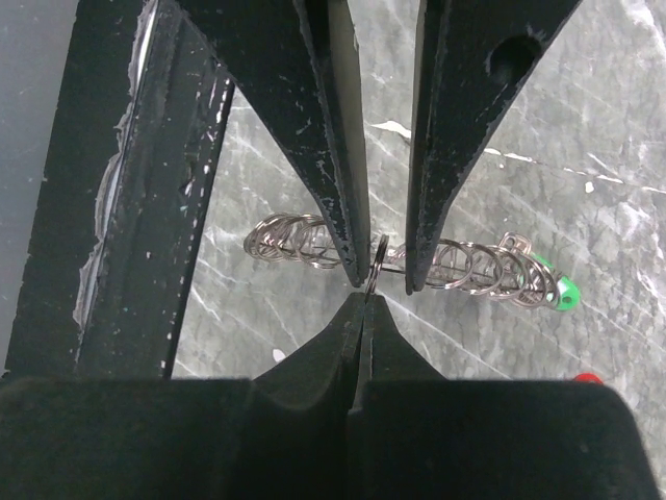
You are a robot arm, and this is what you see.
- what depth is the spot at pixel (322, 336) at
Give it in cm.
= 10.6
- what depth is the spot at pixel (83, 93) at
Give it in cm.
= 33.7
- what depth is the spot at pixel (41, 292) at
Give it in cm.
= 34.7
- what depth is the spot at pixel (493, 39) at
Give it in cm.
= 6.4
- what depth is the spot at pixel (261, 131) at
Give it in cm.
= 32.3
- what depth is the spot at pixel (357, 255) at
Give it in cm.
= 11.9
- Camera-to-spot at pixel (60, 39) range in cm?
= 34.0
